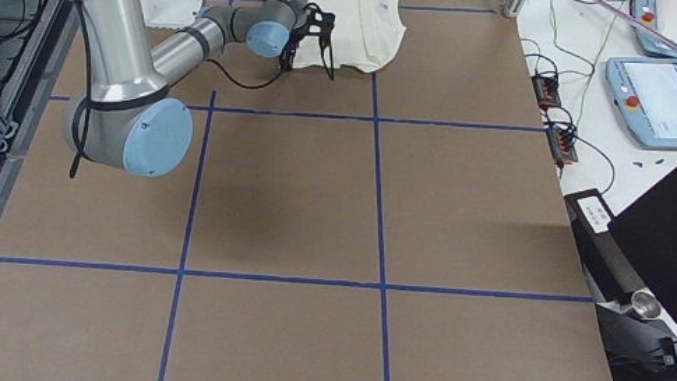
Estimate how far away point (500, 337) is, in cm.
95.0
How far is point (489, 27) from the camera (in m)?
1.411
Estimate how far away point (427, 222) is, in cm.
108.1
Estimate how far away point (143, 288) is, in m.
1.002
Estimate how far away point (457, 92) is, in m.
1.285
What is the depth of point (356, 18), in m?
1.420
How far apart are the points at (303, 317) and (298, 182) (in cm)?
28.7
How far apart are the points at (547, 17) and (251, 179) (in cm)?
108.7
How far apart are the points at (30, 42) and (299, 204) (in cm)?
178.8
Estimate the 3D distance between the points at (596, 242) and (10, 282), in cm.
120.4
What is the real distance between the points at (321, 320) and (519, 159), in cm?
58.4
